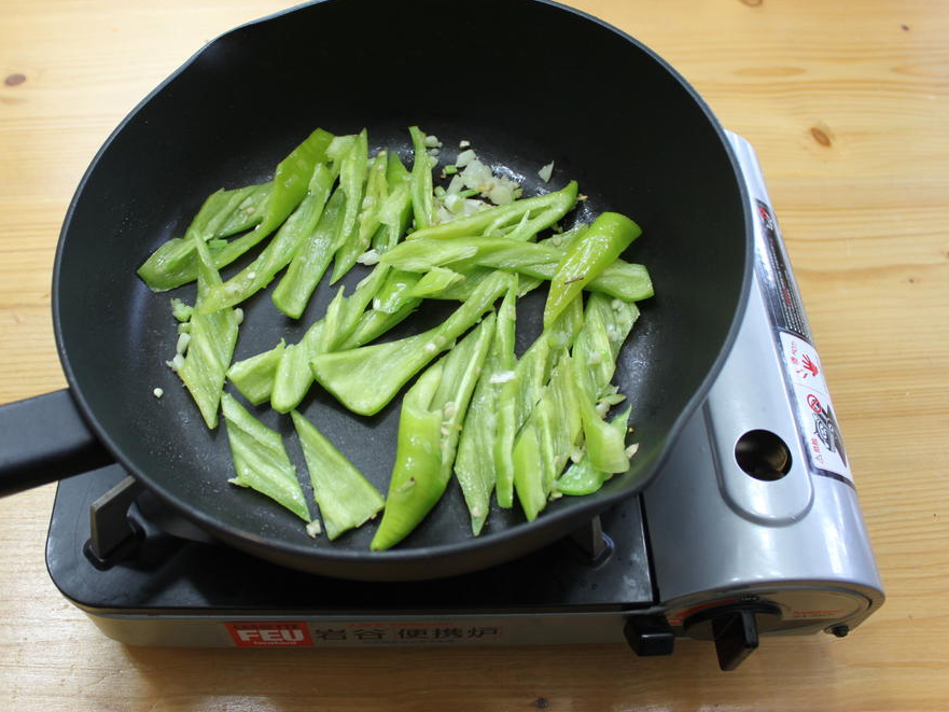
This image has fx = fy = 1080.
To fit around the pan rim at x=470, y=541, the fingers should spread 0.23 metres.
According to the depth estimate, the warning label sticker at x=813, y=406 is 0.45 metres from the camera.
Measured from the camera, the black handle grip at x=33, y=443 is 0.37 metres away.
